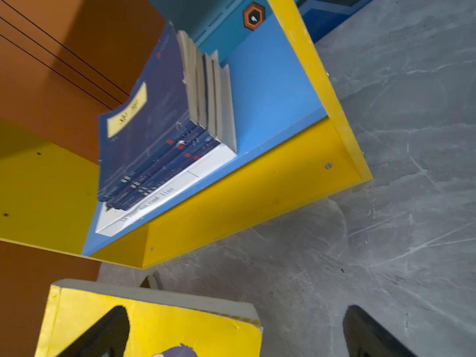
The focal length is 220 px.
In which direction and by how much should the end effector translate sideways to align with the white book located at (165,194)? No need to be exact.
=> left: 9 centimeters
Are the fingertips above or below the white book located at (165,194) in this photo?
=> below
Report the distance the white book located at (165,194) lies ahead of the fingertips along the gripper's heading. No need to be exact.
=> 19 centimeters
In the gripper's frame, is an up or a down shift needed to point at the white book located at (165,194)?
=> down
